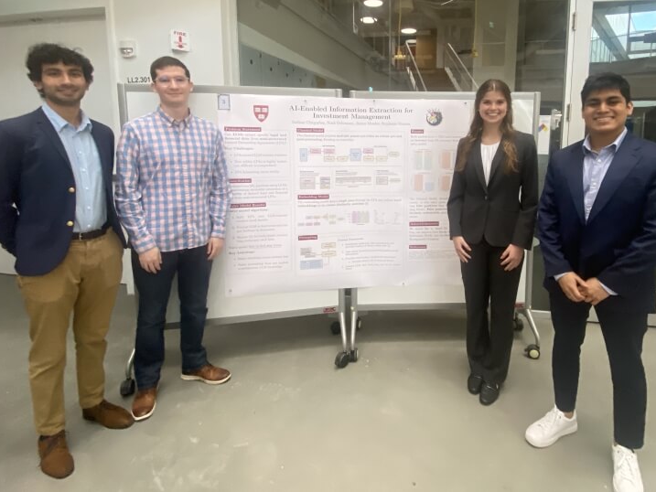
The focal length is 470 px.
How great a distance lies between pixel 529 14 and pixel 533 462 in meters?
4.15

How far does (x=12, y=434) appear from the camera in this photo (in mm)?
2230

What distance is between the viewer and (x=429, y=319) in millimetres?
3531

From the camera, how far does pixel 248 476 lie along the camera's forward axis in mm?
1889

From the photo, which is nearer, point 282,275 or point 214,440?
point 214,440

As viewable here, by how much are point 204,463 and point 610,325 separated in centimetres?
173

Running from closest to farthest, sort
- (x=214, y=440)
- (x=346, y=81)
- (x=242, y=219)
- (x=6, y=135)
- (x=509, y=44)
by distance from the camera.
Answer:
(x=6, y=135)
(x=214, y=440)
(x=242, y=219)
(x=509, y=44)
(x=346, y=81)

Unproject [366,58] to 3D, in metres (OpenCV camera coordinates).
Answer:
(0.58, -2.81, 6.99)

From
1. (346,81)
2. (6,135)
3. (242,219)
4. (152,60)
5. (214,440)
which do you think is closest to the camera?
(6,135)

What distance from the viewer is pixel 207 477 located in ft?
6.22

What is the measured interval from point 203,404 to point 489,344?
153 cm

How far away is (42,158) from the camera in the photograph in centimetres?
184

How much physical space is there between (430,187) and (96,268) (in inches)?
73.2

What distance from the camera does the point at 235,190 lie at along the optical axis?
8.71 feet

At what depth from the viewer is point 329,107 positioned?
8.84ft

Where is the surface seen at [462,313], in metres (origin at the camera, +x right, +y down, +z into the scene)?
(1.06, 0.53, 3.65)

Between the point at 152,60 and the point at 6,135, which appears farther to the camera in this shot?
the point at 152,60

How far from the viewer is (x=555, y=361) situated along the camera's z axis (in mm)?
1998

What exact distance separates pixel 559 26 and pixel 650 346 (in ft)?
7.91

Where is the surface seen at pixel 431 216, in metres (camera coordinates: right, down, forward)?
(0.64, -0.18, 2.87)

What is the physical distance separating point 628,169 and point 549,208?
34 cm

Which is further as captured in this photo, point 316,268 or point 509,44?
point 509,44

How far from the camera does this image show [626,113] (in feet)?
5.48
